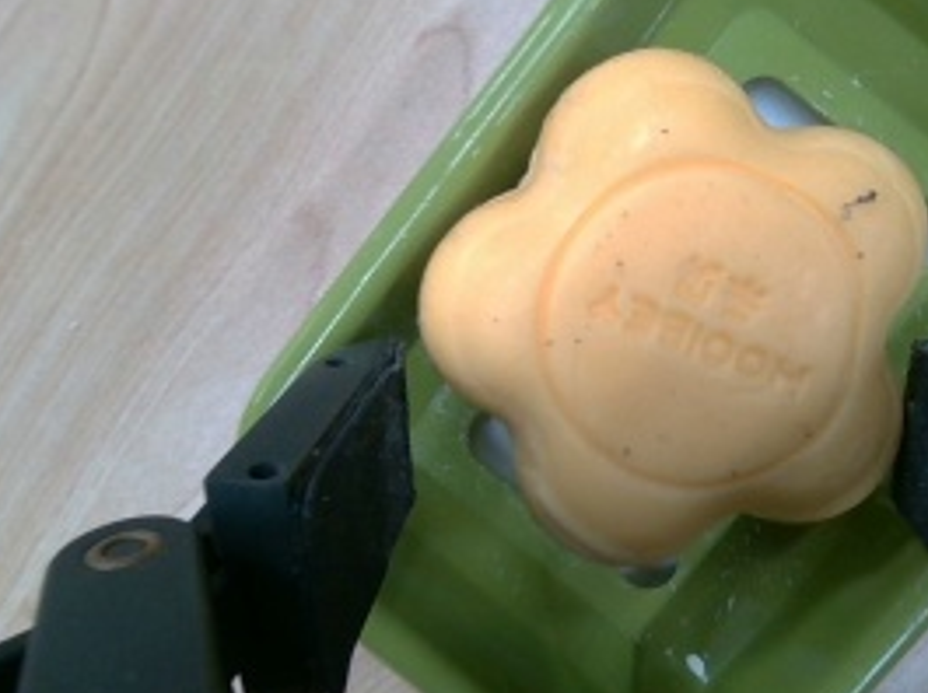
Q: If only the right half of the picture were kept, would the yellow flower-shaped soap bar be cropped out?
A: no
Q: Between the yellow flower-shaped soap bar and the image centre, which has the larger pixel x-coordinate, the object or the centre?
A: the object
